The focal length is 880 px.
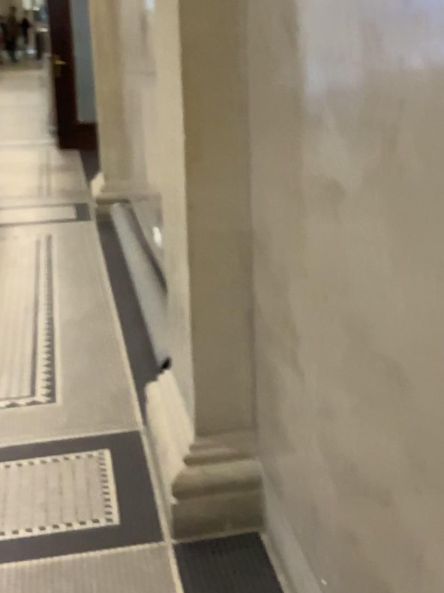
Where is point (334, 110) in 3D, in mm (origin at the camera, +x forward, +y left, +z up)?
(1641, -213, 353)

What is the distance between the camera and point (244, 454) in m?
2.72

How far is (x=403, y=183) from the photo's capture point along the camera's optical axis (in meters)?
1.36

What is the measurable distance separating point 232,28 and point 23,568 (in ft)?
5.30

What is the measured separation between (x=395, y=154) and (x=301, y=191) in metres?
0.54

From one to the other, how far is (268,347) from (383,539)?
2.61 ft

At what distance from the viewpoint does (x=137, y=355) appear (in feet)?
13.3

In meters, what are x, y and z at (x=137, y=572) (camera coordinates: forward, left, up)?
(2.50, 0.23, -0.76)

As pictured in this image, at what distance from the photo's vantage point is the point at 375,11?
4.59 feet

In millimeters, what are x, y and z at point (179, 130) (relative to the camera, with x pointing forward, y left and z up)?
(2383, 118, 455)

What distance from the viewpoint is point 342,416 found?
1.78m

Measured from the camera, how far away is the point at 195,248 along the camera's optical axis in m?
2.49

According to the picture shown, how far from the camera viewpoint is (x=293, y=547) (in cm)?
229

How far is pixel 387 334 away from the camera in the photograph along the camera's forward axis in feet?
4.91

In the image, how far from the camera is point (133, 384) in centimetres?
374
